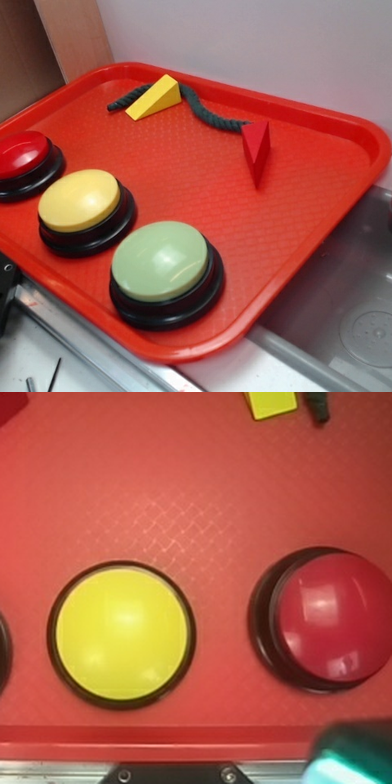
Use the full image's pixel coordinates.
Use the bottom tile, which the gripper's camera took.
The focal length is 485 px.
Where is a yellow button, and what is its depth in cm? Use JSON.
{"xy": [122, 634], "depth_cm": 26.2}
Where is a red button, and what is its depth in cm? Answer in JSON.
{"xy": [332, 616], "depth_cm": 26.8}
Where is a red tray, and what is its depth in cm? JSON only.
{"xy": [128, 489], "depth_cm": 30.2}
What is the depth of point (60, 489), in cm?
30.2
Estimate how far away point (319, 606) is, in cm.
26.8
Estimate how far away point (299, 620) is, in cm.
27.1
